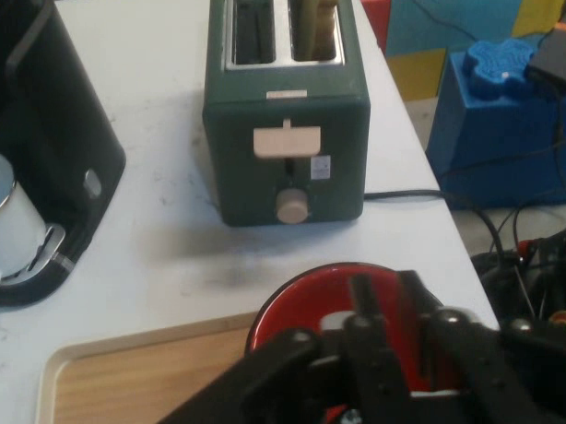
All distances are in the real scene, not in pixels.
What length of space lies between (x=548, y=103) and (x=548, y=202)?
0.913 feet

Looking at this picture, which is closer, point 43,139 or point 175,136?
point 43,139

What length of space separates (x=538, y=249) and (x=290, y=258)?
1.638ft

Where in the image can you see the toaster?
(285, 118)

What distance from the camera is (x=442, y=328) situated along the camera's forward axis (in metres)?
0.130

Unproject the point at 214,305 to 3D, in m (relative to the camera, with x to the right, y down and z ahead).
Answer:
(-0.060, 0.081, 0.484)

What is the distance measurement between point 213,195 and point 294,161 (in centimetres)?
13.4

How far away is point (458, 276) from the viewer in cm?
49.4

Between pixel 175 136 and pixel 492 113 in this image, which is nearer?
pixel 175 136

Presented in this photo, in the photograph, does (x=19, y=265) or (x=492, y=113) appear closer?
(x=19, y=265)

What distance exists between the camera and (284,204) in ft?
1.579

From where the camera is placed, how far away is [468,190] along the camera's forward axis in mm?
1137

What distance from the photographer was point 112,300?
1.615ft

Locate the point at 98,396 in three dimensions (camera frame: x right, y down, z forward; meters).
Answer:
(-0.144, 0.145, 0.440)

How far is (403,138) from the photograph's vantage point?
597 mm

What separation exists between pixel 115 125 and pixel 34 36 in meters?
0.212

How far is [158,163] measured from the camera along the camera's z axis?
0.590m

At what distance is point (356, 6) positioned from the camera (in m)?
0.746

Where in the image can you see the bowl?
[329,307]
